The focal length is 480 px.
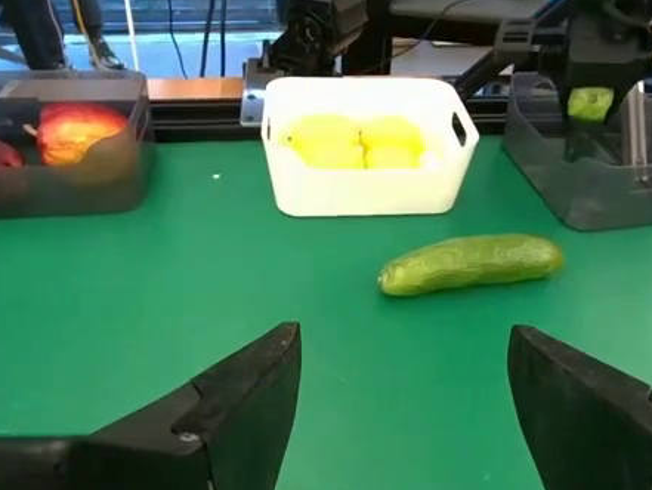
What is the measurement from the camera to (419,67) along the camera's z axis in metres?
0.77

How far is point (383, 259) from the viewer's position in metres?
0.42

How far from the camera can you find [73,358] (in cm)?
34.7

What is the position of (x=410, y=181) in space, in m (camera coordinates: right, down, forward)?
(0.078, -0.058, 0.436)

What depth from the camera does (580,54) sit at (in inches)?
13.96

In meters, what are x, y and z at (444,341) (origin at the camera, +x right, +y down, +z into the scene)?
(0.090, 0.073, 0.357)

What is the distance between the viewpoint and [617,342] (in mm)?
355

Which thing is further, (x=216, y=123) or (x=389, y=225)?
(x=216, y=123)

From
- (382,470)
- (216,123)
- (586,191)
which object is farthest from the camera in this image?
(216,123)

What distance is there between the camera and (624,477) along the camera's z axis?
0.199 ft

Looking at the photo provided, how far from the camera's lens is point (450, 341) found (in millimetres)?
357

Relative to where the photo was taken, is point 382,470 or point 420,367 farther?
point 420,367

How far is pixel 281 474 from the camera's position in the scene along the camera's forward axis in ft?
0.94

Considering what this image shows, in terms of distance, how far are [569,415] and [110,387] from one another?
0.32m

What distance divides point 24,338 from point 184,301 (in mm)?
111

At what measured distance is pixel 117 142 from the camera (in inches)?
16.83

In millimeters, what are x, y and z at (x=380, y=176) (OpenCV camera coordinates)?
(50, -61, 429)

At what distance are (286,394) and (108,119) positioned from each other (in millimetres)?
429

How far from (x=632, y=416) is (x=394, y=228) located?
0.40 m

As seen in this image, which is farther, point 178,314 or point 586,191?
point 586,191

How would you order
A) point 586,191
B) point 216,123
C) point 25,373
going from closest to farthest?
point 25,373 < point 586,191 < point 216,123

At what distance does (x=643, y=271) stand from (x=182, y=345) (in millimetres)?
402

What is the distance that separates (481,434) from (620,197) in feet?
0.89
